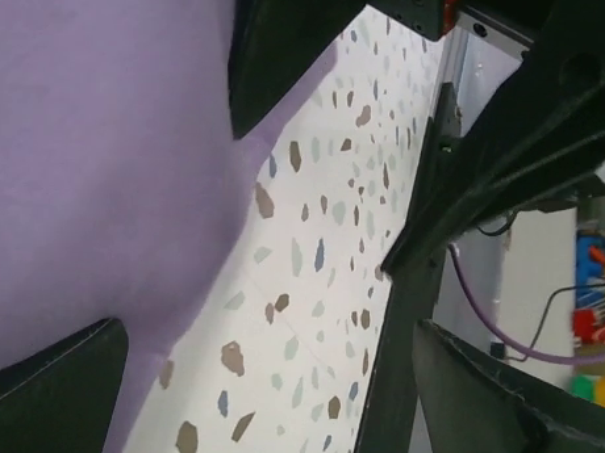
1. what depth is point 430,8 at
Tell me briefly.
Roughly 0.181 meters from the viewpoint.
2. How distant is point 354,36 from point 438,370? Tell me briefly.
I'd say 0.270 meters.
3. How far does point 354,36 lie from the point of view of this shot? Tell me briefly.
I'd say 0.340 meters.
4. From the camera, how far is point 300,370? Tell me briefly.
It's about 0.271 meters away.
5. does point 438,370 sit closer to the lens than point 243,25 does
yes
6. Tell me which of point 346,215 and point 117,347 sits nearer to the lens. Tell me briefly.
Point 117,347 is nearer.
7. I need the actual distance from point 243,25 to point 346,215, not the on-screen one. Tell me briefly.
It comes to 0.170 meters.
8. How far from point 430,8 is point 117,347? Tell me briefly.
I'd say 0.151 meters.
